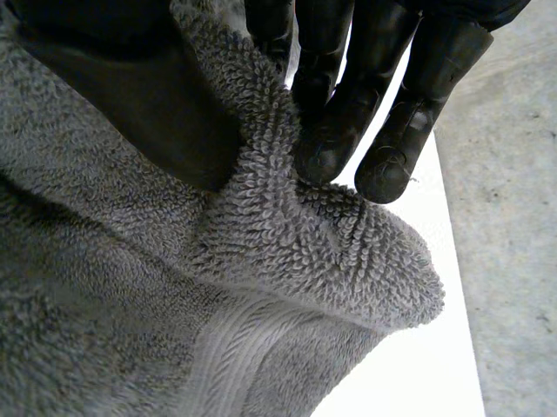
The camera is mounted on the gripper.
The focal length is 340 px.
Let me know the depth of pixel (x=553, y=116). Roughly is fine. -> 52 cm
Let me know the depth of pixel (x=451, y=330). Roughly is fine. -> 52 cm
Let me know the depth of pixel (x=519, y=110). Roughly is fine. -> 55 cm
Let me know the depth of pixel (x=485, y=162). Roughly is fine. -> 58 cm
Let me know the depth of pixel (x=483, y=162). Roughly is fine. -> 58 cm
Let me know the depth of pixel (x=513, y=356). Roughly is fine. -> 55 cm
